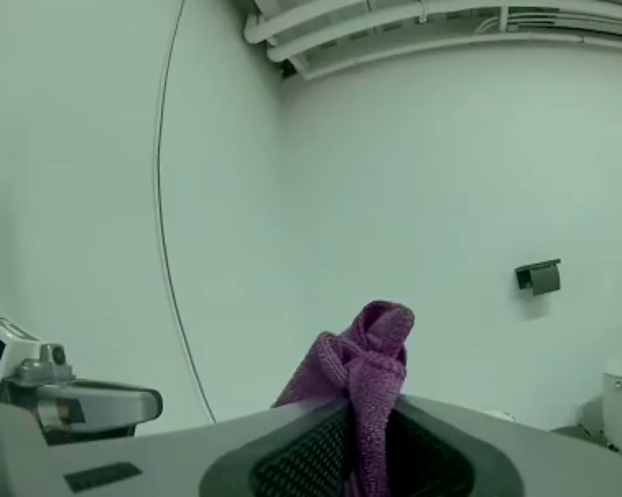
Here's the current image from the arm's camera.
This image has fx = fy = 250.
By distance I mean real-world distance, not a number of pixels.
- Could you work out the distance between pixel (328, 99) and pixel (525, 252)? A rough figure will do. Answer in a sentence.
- Pixel (525, 252) lies at a distance from pixel (328, 99) of about 1.43 meters.
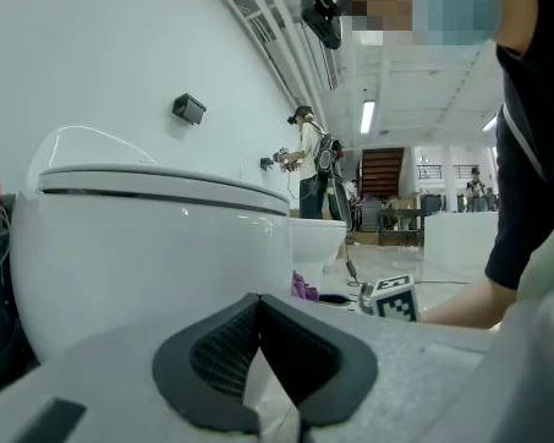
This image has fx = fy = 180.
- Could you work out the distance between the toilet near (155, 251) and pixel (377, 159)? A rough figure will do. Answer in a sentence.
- Pixel (377, 159) lies at a distance from the toilet near (155, 251) of about 6.48 meters.
